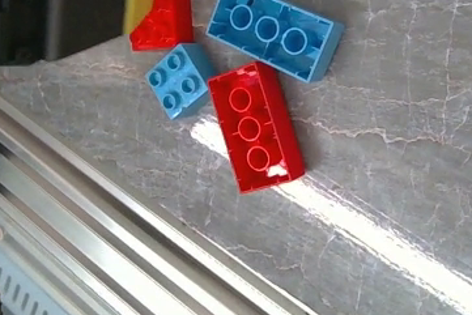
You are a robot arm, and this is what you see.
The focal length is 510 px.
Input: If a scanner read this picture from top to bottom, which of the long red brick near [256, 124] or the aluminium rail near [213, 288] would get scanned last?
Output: The aluminium rail
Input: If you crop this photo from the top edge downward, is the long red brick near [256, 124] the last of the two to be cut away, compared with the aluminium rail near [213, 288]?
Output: No
